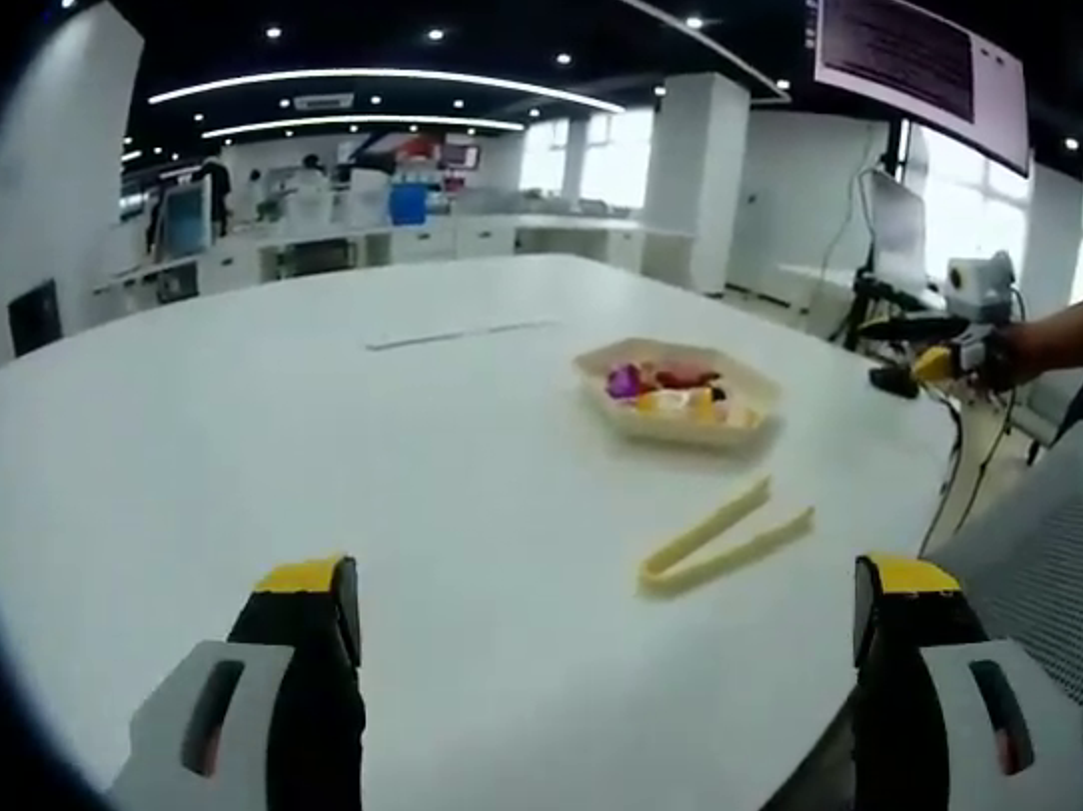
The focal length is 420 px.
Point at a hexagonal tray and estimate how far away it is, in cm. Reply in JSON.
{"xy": [754, 392], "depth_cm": 45.4}
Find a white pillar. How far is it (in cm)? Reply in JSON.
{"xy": [700, 126], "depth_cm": 382.6}
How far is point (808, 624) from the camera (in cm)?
19.5
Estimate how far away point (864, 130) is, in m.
3.428
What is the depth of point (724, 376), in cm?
49.5
